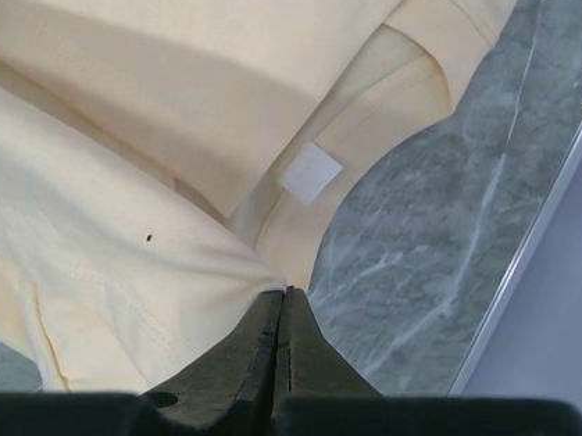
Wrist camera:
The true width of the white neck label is 0.9 inches.
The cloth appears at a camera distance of 9.0 inches.
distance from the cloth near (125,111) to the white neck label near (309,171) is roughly 3.3 inches
